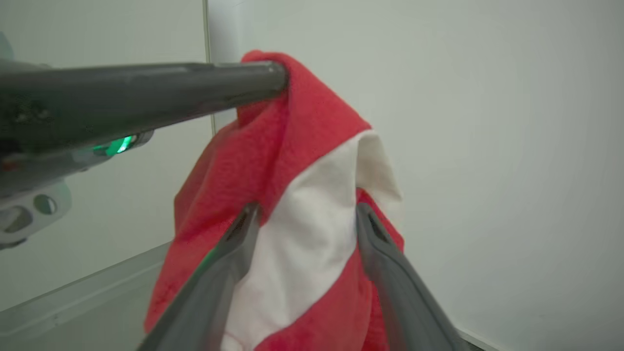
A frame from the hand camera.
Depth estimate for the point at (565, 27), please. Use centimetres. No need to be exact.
approx. 34cm
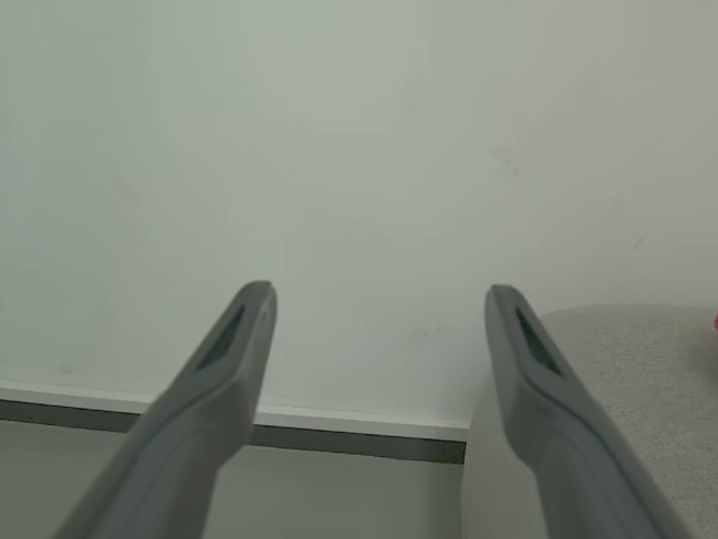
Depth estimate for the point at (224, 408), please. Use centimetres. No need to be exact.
approx. 9cm
